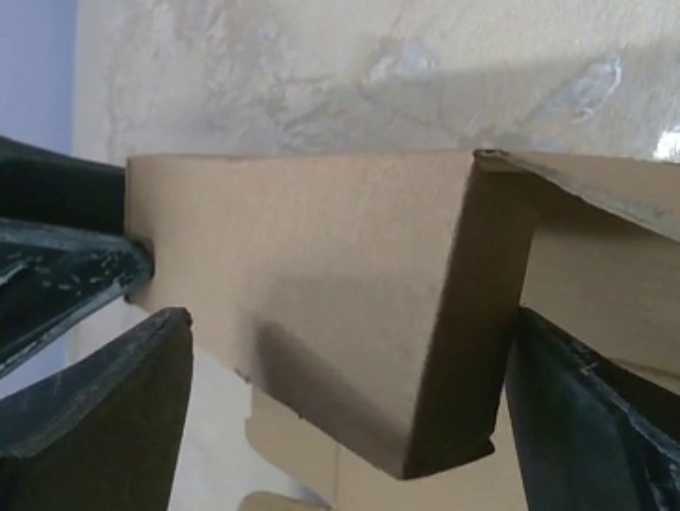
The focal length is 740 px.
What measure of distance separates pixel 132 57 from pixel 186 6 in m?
0.10

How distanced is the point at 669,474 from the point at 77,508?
0.223 feet

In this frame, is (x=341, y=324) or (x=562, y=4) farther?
(x=562, y=4)

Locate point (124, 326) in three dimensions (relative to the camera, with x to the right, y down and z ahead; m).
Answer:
(-0.156, 0.051, 0.538)

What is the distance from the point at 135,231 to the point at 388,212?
13.4 centimetres

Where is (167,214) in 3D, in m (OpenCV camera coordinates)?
(-0.051, -0.012, 0.218)

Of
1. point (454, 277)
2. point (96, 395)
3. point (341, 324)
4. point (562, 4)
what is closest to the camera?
point (96, 395)

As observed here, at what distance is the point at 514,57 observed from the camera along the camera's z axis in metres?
0.23

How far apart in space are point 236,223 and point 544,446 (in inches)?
3.58

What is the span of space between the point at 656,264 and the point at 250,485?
25.6cm

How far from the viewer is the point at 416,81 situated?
26.6 centimetres

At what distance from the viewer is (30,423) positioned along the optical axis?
3.42 inches

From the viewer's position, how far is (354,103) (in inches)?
11.71

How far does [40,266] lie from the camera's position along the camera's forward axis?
0.22 metres

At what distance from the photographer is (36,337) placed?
22.8 centimetres

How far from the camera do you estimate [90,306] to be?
22.7cm

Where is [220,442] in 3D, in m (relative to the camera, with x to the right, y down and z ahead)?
(-0.065, 0.102, 0.405)

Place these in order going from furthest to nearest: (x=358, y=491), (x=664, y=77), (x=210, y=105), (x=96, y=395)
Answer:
1. (x=210, y=105)
2. (x=358, y=491)
3. (x=664, y=77)
4. (x=96, y=395)

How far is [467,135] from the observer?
244 mm

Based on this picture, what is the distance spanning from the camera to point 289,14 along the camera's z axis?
342mm

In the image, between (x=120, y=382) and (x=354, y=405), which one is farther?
(x=354, y=405)

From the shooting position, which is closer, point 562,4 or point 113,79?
point 562,4

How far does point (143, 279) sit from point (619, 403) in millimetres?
165
